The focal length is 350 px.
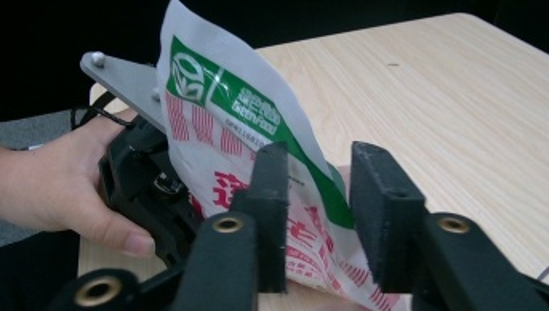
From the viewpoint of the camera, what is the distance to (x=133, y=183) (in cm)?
19.5

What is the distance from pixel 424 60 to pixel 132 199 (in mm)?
416

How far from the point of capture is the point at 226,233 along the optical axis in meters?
0.068

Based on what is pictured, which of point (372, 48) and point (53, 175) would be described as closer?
point (53, 175)

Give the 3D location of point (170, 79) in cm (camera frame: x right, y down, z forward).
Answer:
(-4.0, -3.0, 13.7)

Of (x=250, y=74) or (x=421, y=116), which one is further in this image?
(x=421, y=116)

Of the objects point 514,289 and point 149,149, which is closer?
point 514,289

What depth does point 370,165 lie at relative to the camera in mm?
89

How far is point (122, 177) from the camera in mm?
192

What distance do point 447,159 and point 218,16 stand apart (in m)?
1.003

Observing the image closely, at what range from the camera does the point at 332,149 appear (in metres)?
0.343

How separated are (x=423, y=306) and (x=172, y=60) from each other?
4.47 inches

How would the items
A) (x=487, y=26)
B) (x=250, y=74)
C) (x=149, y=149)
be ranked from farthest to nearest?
(x=487, y=26), (x=149, y=149), (x=250, y=74)

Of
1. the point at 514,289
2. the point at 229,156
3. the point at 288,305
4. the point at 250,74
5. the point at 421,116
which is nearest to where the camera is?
the point at 514,289

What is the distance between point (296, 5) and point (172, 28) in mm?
1210

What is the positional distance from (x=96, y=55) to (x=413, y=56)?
42.8cm

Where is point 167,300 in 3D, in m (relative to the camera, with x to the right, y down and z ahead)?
(-0.020, 0.028, 0.067)

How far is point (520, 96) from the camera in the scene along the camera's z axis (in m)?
0.395

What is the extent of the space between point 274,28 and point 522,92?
3.186 feet

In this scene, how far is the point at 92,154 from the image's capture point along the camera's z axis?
0.722ft

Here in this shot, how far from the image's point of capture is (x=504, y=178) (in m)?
0.307

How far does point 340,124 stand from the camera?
1.216 ft

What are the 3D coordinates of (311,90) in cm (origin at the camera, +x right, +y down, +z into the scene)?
(4.5, -7.8, 41.6)
